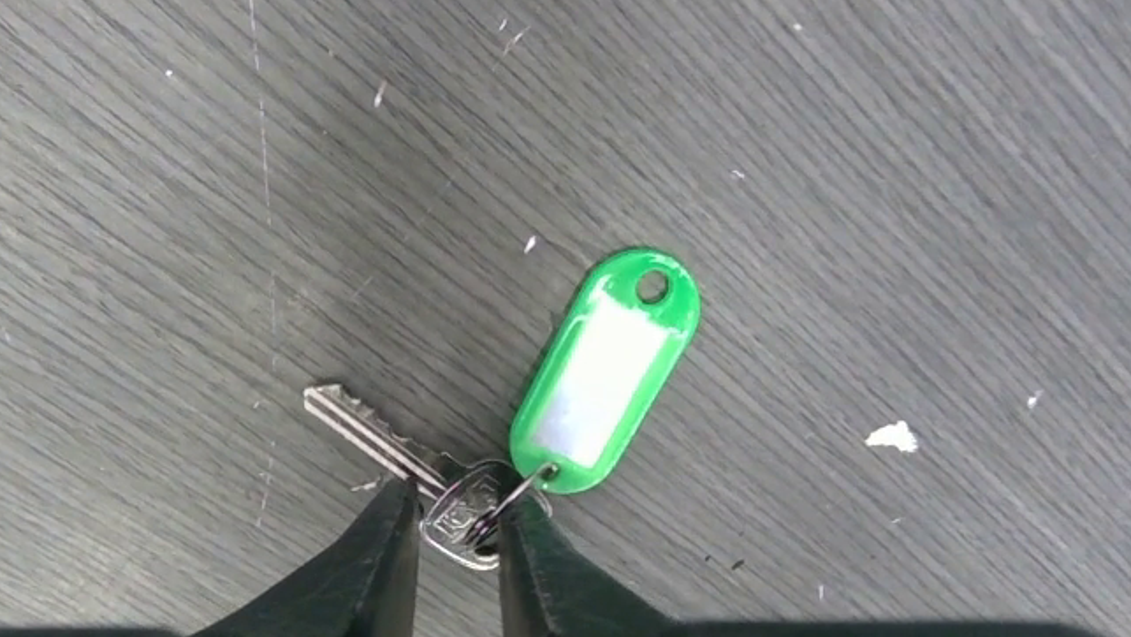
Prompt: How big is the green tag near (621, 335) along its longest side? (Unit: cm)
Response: 4.3 cm

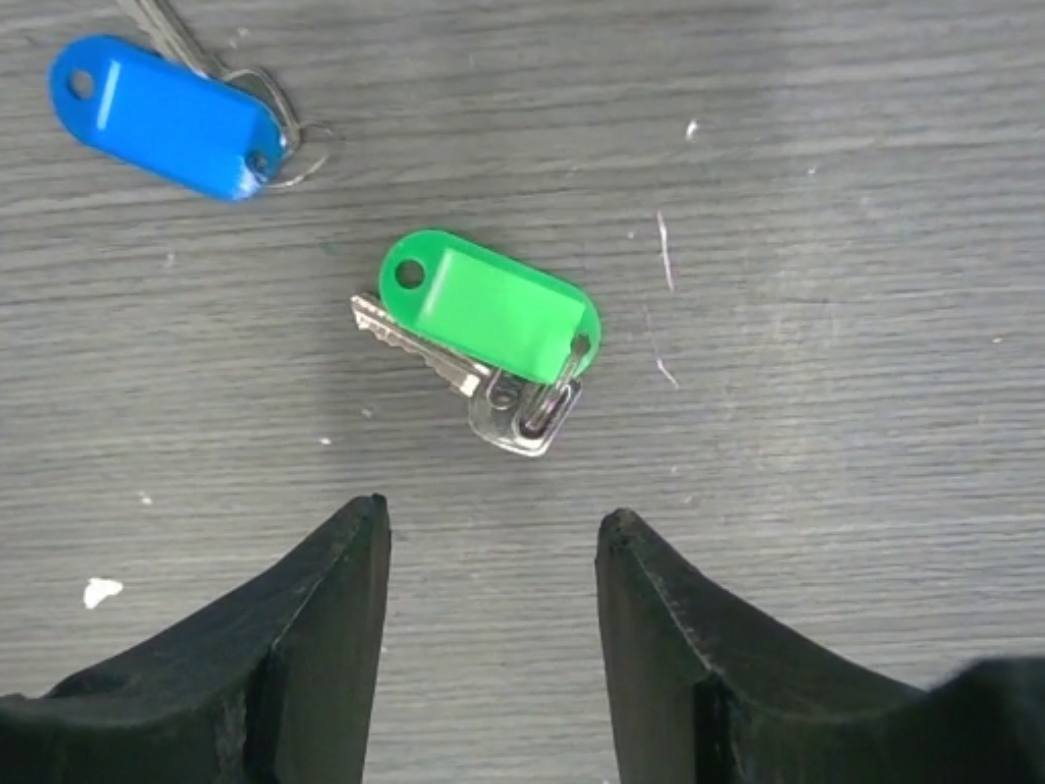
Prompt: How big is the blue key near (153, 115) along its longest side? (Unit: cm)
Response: 4.9 cm

